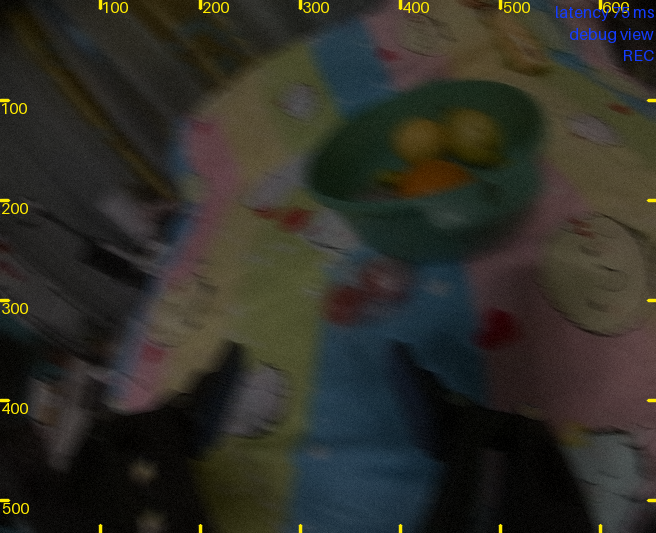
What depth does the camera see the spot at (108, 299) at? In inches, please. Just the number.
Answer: 60.3
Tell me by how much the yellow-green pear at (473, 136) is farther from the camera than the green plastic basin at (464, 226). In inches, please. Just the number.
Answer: 3.1
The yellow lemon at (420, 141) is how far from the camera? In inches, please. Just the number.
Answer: 9.4
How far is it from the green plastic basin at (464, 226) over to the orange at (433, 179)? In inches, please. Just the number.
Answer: 2.8
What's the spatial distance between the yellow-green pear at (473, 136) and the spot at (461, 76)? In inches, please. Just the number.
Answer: 12.5
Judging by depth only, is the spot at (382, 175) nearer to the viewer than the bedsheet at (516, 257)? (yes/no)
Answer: No.
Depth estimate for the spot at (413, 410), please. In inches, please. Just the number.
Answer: 3.2
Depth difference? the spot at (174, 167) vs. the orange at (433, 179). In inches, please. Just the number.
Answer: 15.9
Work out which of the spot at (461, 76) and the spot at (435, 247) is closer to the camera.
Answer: spot at (435, 247)
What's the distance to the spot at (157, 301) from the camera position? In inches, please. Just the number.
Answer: 16.1
